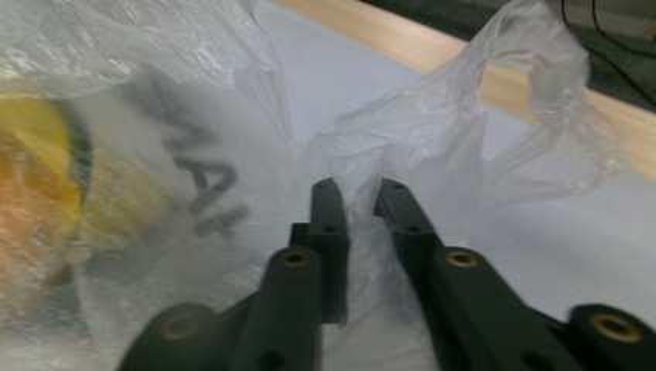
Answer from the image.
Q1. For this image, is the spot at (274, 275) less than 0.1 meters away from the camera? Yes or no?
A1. yes

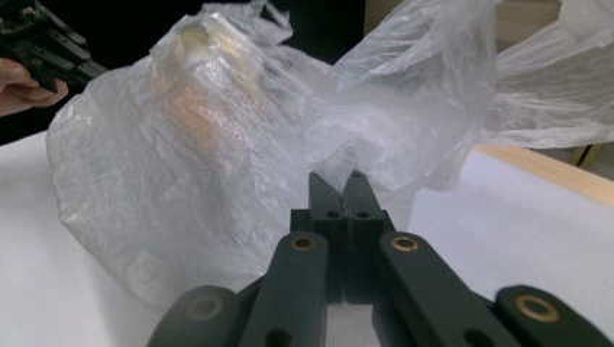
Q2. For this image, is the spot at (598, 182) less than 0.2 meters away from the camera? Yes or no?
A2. no

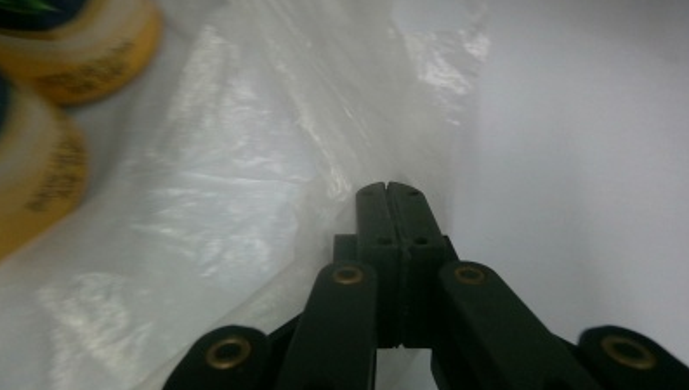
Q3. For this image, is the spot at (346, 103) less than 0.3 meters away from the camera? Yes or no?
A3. yes

